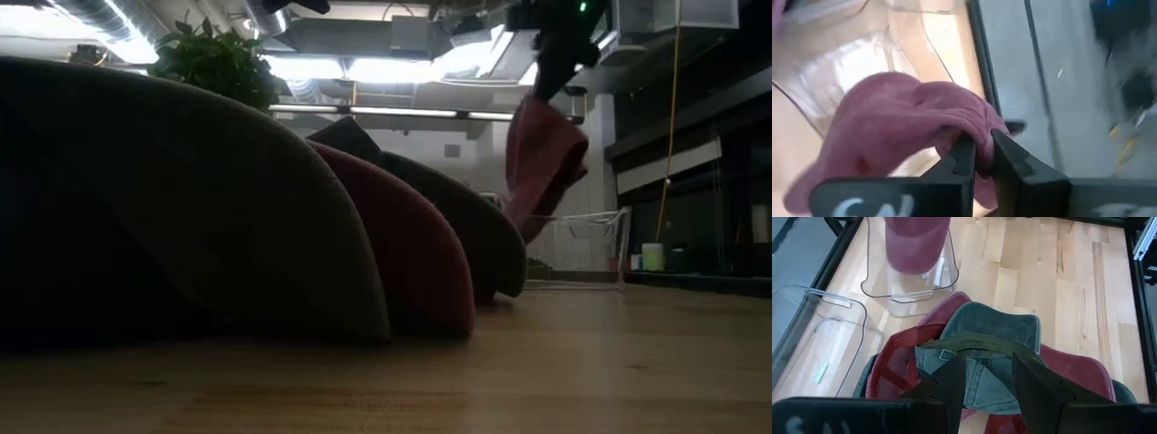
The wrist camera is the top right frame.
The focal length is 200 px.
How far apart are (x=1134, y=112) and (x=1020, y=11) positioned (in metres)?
2.247

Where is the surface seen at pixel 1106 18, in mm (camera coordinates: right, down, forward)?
(1641, -1020, 2217)

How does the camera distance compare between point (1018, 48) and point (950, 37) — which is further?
point (1018, 48)

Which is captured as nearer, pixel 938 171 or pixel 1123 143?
pixel 938 171

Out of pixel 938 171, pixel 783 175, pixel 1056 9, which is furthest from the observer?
pixel 1056 9

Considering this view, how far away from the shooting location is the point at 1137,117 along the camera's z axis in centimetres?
262.1

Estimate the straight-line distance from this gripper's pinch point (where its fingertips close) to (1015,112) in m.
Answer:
1.566

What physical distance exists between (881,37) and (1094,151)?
259.6cm

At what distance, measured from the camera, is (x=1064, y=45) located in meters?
1.970

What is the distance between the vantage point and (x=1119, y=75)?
8.438ft

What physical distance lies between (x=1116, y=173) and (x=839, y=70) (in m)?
3.213

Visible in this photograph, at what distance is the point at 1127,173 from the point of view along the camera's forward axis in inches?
104.02

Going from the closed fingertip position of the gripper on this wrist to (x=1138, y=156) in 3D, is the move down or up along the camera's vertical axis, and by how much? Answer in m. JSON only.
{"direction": "down", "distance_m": 0.693}

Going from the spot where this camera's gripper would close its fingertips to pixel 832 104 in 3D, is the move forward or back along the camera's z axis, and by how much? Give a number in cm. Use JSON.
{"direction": "forward", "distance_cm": 16.5}

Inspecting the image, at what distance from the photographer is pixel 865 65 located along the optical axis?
0.976 ft

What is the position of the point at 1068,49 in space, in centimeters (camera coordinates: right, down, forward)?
(109.1, -60.5, 201.2)

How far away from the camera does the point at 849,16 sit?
0.289 meters

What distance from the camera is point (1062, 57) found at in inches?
76.82

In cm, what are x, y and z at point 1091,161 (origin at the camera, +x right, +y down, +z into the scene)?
(144.8, 61.3, 220.0)

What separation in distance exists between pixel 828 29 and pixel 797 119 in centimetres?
13.0

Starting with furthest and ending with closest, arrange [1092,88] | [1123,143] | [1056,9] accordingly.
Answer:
[1123,143]
[1092,88]
[1056,9]

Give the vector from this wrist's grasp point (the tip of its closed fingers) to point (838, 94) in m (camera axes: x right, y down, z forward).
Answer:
(-0.189, -0.037, 0.169)

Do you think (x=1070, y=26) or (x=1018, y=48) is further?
(x=1070, y=26)

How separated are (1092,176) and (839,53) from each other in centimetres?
266.9

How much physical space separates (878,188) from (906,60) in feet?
1.050

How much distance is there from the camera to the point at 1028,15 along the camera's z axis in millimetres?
1716

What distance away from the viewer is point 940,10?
0.365 meters
